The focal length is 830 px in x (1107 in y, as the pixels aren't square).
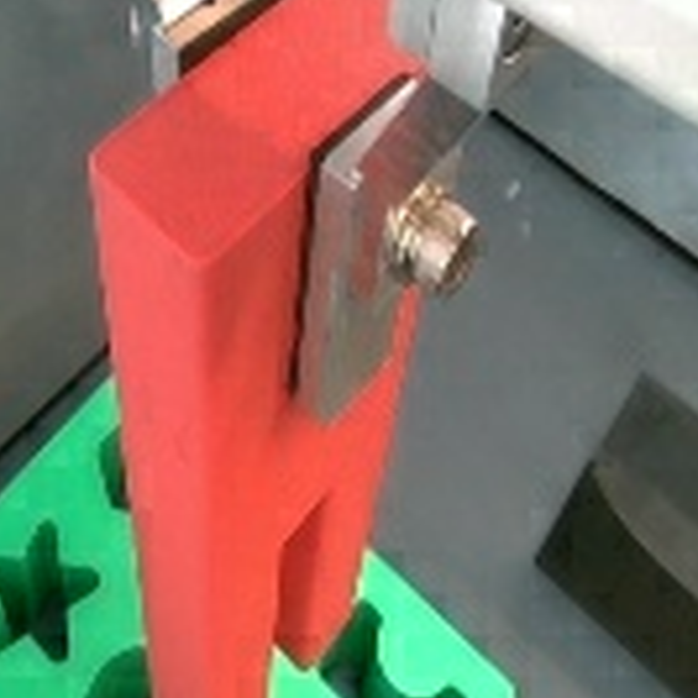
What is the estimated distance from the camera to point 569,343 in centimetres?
55.4

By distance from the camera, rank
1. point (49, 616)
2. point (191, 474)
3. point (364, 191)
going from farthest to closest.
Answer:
point (49, 616)
point (191, 474)
point (364, 191)

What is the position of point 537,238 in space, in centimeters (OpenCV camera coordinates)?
(12.7, -5.5, 59.9)

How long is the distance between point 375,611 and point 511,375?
0.192 m

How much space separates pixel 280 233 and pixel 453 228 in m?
0.025

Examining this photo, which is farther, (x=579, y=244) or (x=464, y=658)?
(x=579, y=244)

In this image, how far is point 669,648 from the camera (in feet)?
1.412

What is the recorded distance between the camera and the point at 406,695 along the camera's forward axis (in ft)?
1.185

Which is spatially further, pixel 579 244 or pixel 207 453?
pixel 579 244

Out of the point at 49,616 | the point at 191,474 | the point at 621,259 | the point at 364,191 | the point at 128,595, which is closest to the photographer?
the point at 364,191

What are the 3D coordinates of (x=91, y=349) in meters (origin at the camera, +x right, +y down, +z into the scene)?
(-0.153, -0.001, 0.479)

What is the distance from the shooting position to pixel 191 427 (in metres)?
0.133

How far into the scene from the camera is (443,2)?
0.107m

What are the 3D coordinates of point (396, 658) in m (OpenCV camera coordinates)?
(0.021, 0.105, 0.369)

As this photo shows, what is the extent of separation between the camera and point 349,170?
0.389 feet

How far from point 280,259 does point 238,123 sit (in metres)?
0.017

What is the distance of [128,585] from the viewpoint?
36.3cm

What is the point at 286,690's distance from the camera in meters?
0.351

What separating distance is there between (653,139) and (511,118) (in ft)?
0.321

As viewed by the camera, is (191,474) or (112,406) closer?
(191,474)

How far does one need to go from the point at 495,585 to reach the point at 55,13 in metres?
0.358

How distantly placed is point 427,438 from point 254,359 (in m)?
0.372

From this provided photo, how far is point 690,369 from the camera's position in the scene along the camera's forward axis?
0.560m
